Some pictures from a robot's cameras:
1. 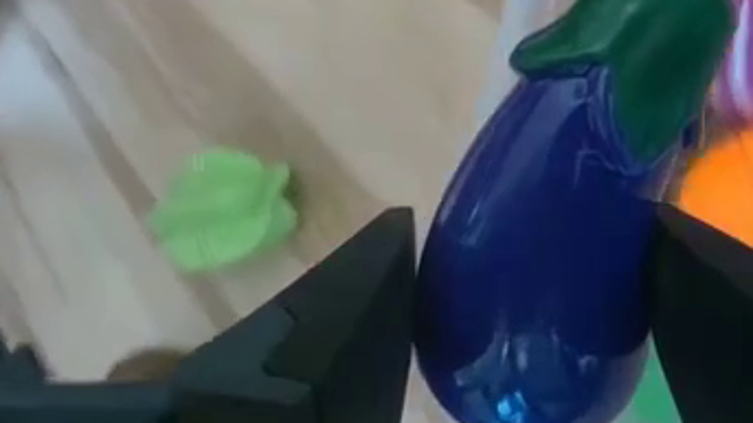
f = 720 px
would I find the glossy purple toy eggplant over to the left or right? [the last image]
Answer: right
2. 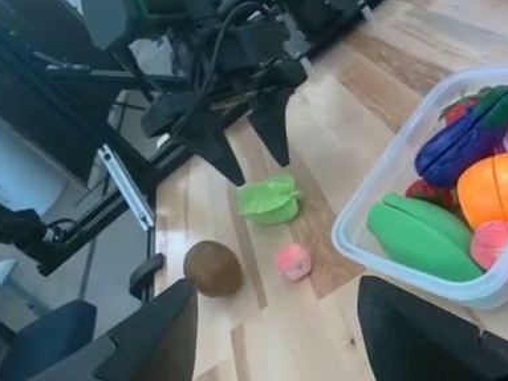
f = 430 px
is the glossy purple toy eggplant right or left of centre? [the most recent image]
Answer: right
